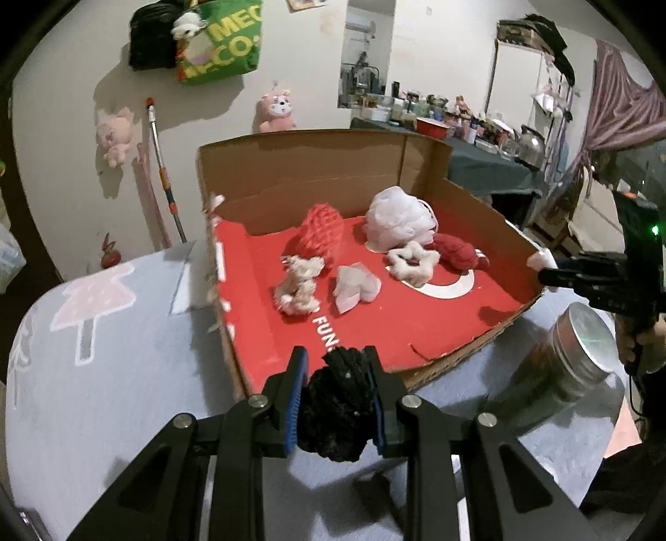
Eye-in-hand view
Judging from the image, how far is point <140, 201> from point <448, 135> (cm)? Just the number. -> 160.0
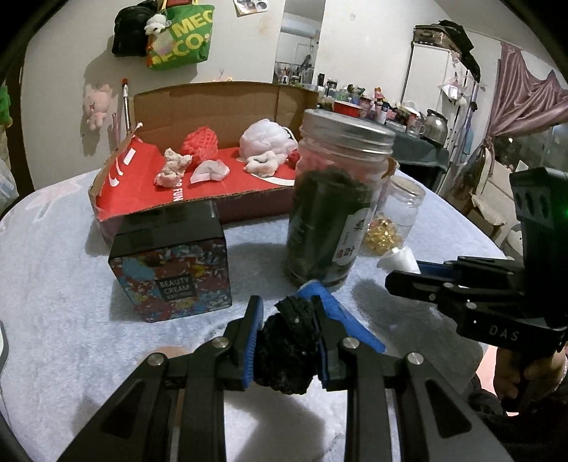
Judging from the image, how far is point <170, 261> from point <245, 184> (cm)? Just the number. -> 19.4
